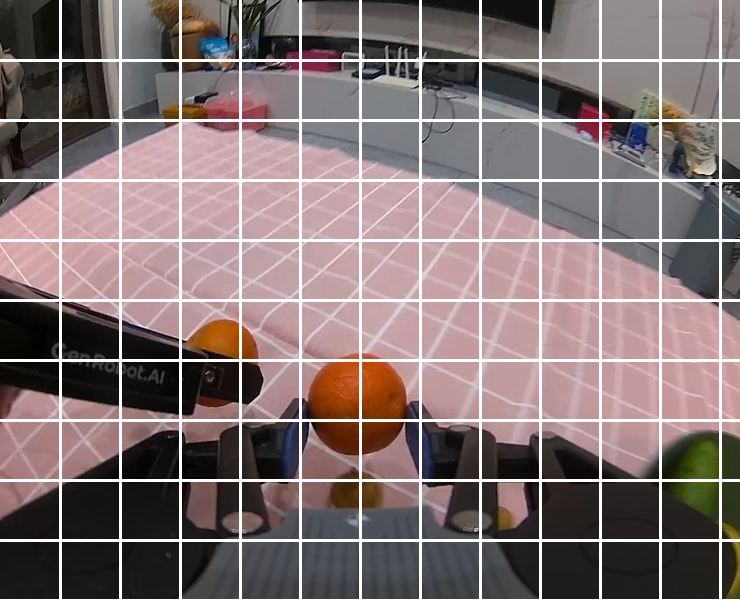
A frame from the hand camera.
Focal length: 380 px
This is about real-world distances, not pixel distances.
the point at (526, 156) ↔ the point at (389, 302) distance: 138.3 cm
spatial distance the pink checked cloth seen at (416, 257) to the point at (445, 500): 22.9 cm
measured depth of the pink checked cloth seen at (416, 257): 36.6 cm
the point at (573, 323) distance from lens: 31.6 cm
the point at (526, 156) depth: 140.9 cm
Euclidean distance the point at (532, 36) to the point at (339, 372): 179.7 cm
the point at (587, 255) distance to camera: 40.8 cm
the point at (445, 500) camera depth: 19.4 cm
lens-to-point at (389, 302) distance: 31.5 cm
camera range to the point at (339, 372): 13.6 cm
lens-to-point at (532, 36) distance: 129.6 cm
